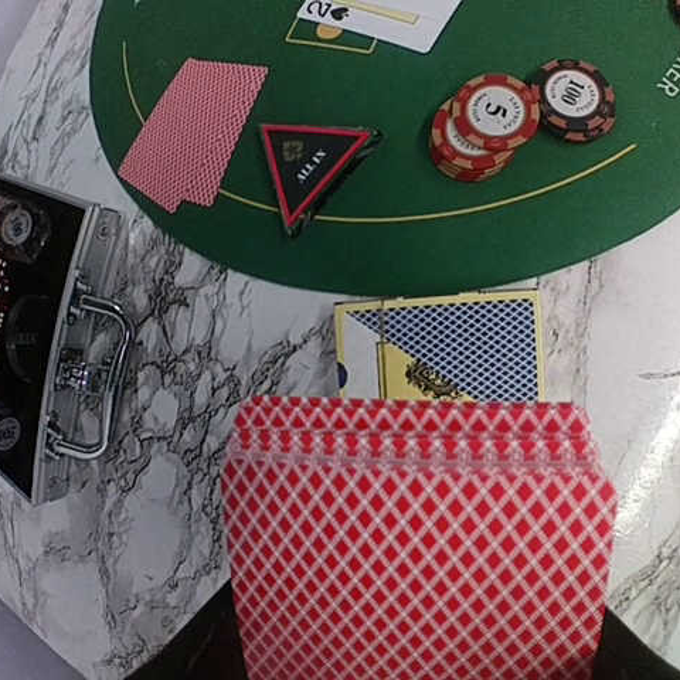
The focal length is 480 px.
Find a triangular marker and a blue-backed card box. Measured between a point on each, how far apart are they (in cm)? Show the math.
Triangular marker: at (312, 159), depth ≈ 22.0 cm
Blue-backed card box: at (458, 347), depth ≈ 20.1 cm
Difference across the image ≈ 11.5 cm
Depth difference = 22.0 − 20.1 = 1.9 cm
Straight-line distance = √(difference across the image² + depth difference²) = √(11.5² + 1.9²) = 11.7 cm
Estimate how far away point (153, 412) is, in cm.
25.8
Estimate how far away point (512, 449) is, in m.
0.067
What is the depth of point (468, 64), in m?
0.213
